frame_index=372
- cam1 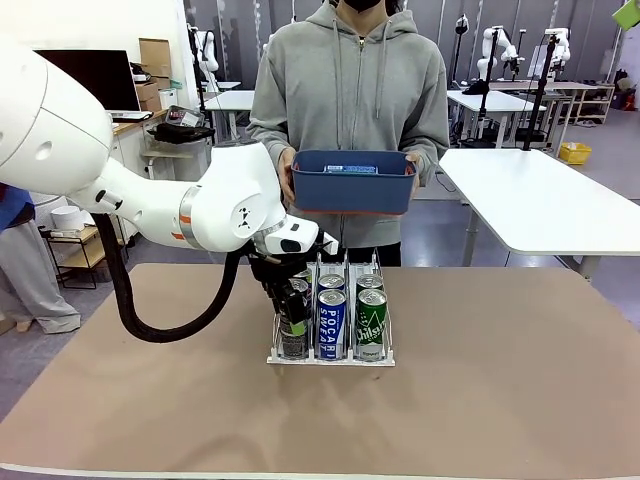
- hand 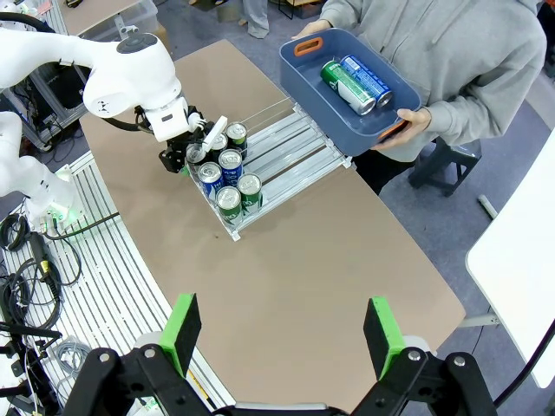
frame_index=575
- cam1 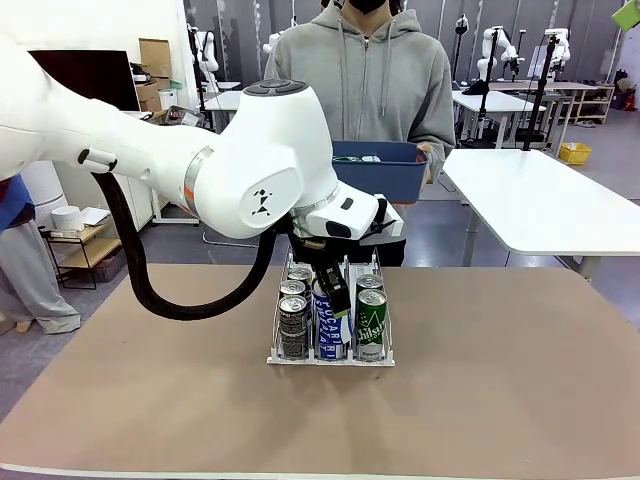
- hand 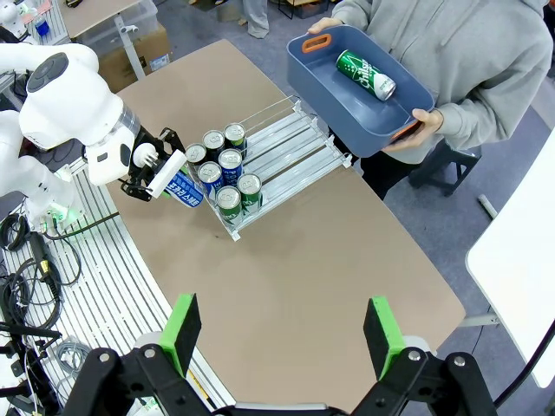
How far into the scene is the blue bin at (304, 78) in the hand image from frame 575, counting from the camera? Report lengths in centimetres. 58.0
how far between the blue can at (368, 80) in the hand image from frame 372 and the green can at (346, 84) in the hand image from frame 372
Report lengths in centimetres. 5.1
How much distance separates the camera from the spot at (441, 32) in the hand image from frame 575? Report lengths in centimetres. 49.2
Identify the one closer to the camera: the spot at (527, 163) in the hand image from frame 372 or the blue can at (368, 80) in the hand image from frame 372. blue can at (368, 80) in the hand image from frame 372
